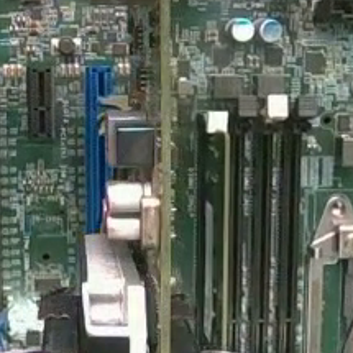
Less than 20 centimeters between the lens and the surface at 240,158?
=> nope
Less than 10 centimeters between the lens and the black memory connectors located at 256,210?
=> nope
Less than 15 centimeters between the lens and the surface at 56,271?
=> nope
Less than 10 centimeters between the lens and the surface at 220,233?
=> nope
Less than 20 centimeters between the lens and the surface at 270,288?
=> nope
